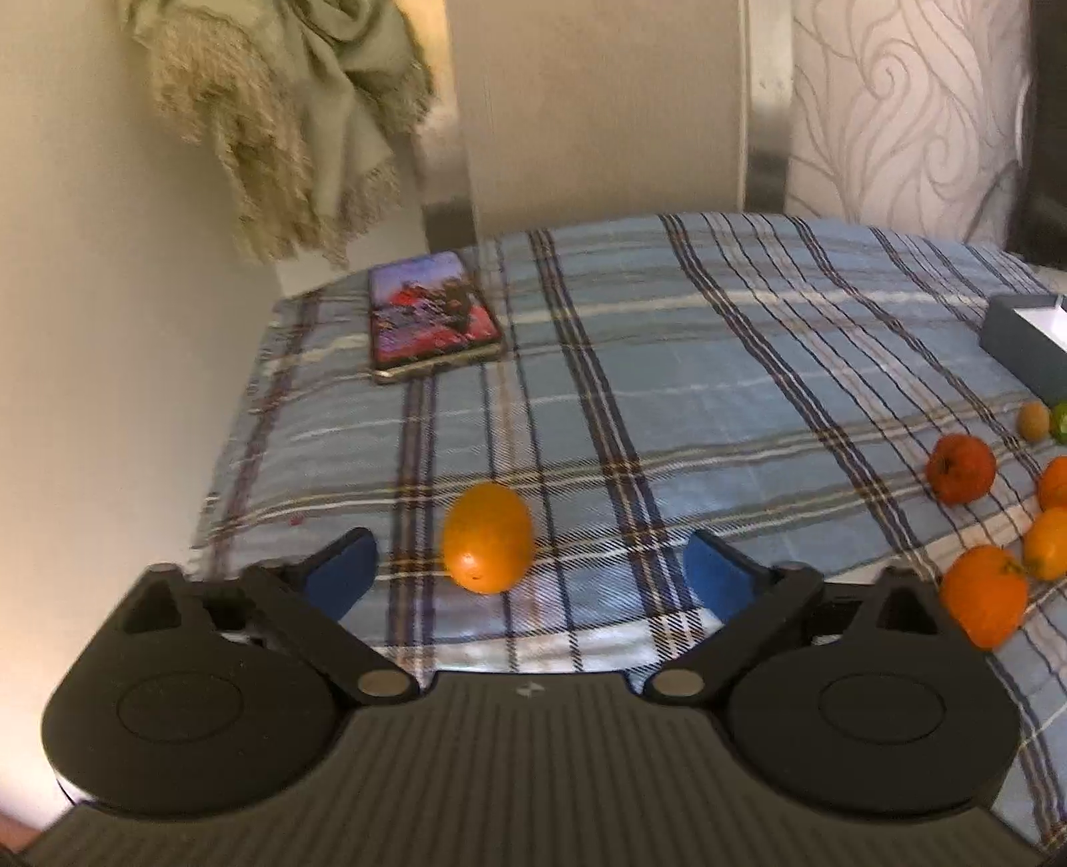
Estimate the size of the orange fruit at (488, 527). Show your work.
True size ~ 3.7 cm
Edge pixels: (488, 483), (488, 593)
Size in pixels = 593 - 483 = 110 px
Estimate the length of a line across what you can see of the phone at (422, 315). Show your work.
True size ~ 7.6 cm
Edge pixels: (370, 328), (485, 300)
Size in pixels = sqrt((485 - 370)**2 + (328 - 300)**2) = 118 px
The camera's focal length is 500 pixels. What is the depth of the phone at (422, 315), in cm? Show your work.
Distance from the camera = focal length * true size / size in pixels = 500 * 7.6 / 118 = 32.2 cm
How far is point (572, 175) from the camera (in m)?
0.451
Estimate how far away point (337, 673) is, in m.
0.060
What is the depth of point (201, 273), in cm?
30.4
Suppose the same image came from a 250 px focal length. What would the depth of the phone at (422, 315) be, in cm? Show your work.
Distance from the camera = focal length * true size / size in pixels = 250 * 7.6 / 118 = 16.1 cm
